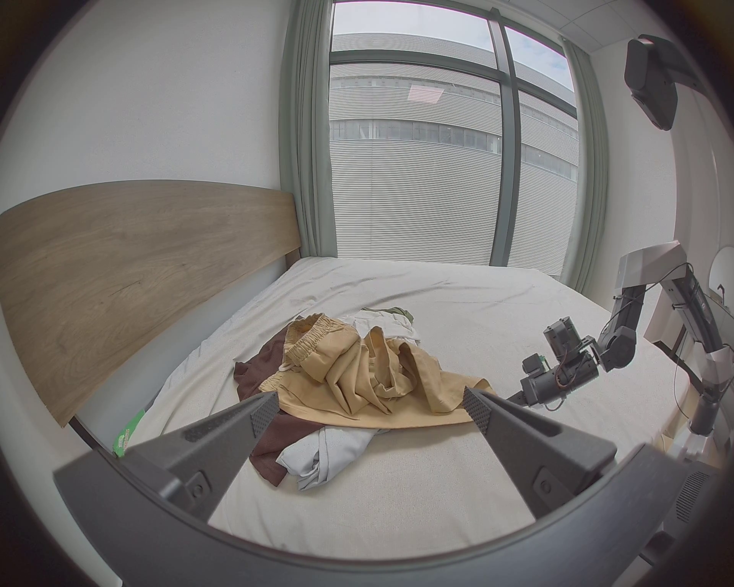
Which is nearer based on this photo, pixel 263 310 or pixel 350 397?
pixel 350 397

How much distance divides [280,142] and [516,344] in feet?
5.55

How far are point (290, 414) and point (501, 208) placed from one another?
1835mm

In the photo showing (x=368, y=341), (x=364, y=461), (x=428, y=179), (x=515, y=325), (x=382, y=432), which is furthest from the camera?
(x=428, y=179)

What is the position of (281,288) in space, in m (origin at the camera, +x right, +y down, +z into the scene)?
(-0.389, -0.023, 0.869)

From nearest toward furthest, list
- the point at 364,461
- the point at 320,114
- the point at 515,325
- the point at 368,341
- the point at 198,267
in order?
the point at 364,461, the point at 368,341, the point at 198,267, the point at 515,325, the point at 320,114

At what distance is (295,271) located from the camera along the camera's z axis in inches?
44.05

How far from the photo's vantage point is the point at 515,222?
51.19 inches

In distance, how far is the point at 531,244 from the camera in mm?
1377

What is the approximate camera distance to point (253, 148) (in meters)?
0.82

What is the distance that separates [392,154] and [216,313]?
4.797ft

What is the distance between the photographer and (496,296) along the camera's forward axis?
0.84m

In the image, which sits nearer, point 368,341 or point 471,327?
point 368,341

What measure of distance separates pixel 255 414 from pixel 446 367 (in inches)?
19.16

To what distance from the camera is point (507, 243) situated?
1.37 m

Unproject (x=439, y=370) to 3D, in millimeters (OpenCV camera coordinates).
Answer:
(150, 158, 379)

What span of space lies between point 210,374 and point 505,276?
5.072 feet

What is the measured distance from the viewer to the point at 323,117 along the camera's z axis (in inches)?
39.52

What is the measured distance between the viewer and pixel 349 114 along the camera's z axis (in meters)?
1.15

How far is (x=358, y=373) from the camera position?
343mm

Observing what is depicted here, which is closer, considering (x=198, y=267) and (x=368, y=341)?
(x=368, y=341)

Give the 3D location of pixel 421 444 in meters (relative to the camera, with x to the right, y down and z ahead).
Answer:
(0.096, 0.262, 0.288)

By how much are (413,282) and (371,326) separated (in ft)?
1.68
